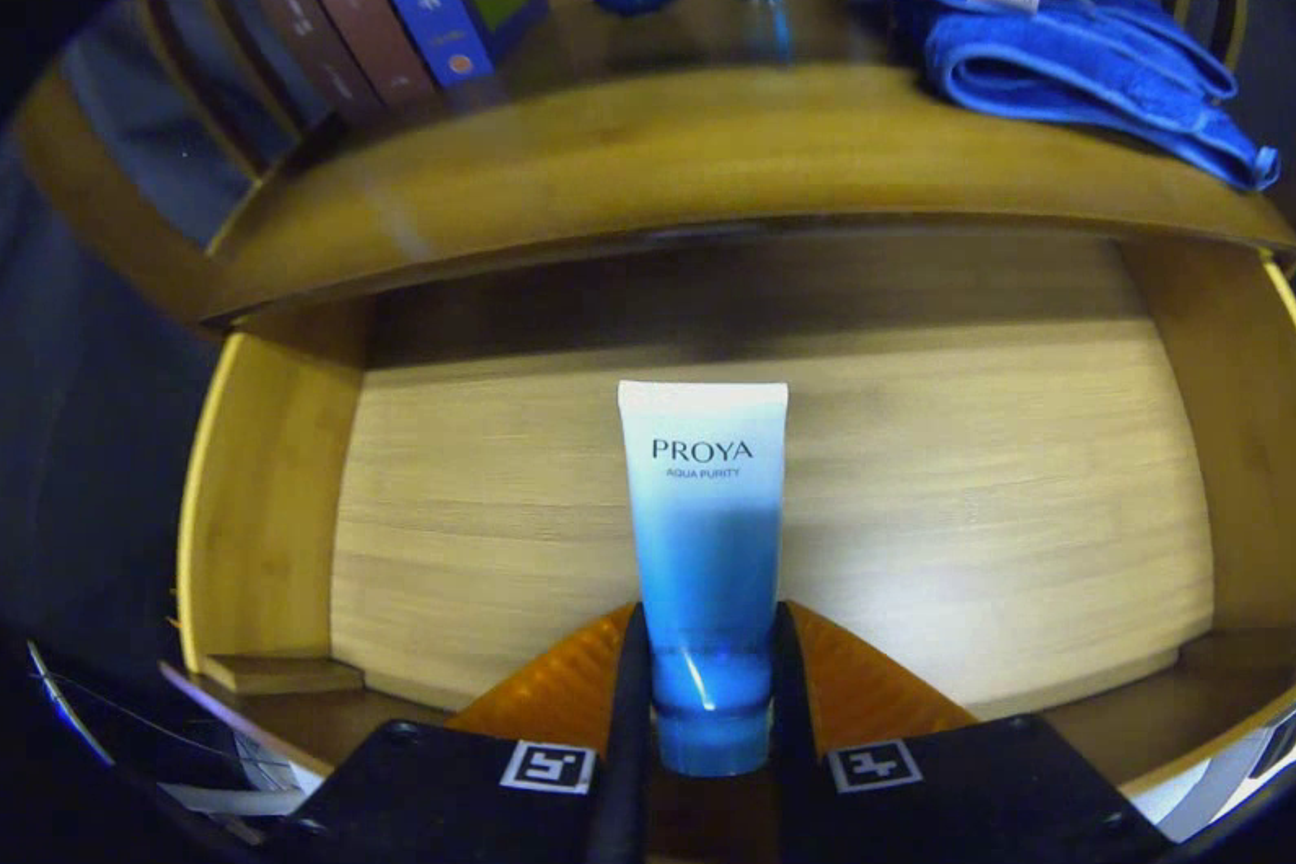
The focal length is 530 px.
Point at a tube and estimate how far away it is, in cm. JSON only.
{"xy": [701, 543], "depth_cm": 12.7}
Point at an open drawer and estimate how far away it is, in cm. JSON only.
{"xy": [998, 478], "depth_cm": 22.0}
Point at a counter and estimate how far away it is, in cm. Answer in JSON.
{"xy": [672, 144], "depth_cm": 16.9}
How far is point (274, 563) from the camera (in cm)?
19.1
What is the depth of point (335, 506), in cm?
24.8
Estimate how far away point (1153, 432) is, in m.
0.21
